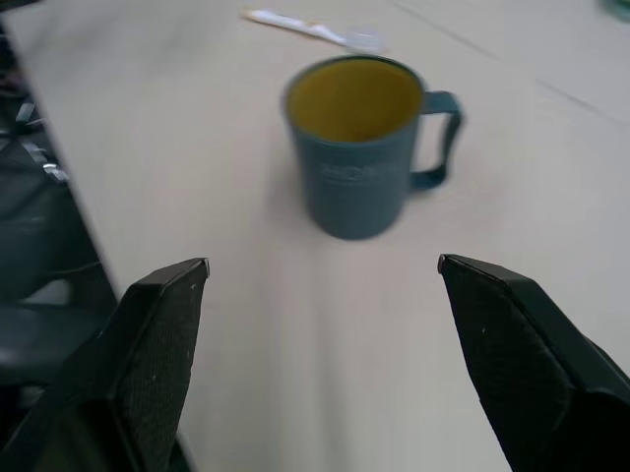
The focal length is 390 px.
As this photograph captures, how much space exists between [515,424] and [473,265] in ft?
0.110

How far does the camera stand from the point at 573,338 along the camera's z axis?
62mm

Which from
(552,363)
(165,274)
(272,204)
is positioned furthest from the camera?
(272,204)

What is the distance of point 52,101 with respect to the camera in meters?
0.424

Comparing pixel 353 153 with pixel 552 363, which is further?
pixel 353 153

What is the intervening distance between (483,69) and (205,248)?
31.2 centimetres

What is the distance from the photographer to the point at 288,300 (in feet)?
0.857

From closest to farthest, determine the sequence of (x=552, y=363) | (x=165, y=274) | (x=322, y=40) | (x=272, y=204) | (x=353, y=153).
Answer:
(x=552, y=363) < (x=165, y=274) < (x=353, y=153) < (x=272, y=204) < (x=322, y=40)

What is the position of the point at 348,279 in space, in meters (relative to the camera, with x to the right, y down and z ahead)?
(0.027, 0.031, 0.263)

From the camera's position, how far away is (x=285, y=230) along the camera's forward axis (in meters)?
0.293

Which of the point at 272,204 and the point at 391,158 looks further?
the point at 272,204

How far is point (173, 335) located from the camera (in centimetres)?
7.6

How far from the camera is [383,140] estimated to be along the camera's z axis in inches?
7.85

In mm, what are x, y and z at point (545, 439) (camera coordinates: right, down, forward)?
(38, 33, 61)

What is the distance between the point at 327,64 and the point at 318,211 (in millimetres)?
94

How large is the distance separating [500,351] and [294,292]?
197 millimetres

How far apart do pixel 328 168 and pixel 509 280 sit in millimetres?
155

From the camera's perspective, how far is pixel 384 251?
27.2 cm

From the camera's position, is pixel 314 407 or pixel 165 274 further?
pixel 314 407

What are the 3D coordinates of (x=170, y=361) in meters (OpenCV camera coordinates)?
(-0.027, 0.024, 0.074)

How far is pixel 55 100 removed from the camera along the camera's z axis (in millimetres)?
425

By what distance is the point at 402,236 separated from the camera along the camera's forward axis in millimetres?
276

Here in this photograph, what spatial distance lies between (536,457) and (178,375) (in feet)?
0.217
